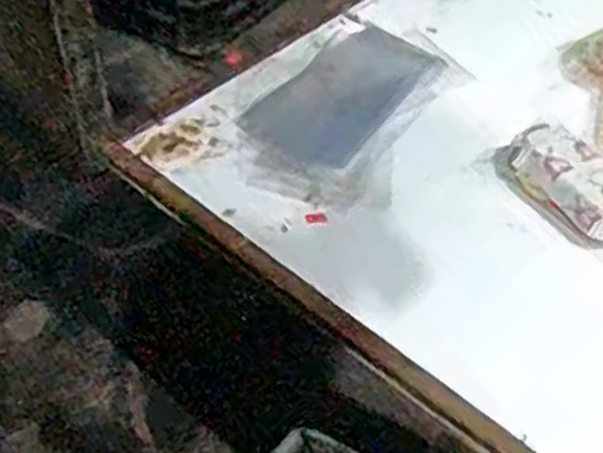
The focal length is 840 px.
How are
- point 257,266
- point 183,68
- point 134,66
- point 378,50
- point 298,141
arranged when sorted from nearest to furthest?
point 257,266
point 298,141
point 378,50
point 134,66
point 183,68

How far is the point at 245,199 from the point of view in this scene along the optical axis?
0.839 metres

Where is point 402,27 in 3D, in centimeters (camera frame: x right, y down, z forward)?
(12.2, -24.1, 102.0)

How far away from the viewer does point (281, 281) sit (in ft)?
2.614

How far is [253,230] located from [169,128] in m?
0.162

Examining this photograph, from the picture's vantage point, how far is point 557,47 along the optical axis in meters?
1.046

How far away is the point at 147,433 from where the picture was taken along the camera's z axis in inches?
37.11

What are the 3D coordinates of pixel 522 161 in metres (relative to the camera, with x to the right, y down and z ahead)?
(0.217, -0.064, 0.826)

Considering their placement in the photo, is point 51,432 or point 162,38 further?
point 162,38

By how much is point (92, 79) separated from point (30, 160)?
248 millimetres

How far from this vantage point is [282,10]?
1690 mm

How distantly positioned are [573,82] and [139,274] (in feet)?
1.828

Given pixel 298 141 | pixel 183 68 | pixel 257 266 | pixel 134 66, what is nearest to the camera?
pixel 257 266

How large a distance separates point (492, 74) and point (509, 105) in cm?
9.4

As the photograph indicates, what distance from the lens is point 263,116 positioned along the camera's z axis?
0.915 m

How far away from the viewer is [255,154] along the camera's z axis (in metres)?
0.874

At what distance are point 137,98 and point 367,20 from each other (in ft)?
1.717

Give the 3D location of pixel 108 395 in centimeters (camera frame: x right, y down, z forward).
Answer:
(-22.1, 19.3, 96.1)

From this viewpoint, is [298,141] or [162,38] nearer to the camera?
[298,141]

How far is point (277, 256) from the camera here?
813 millimetres

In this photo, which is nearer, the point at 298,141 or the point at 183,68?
the point at 298,141

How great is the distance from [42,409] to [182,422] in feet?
0.550

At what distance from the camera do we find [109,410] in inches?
37.70
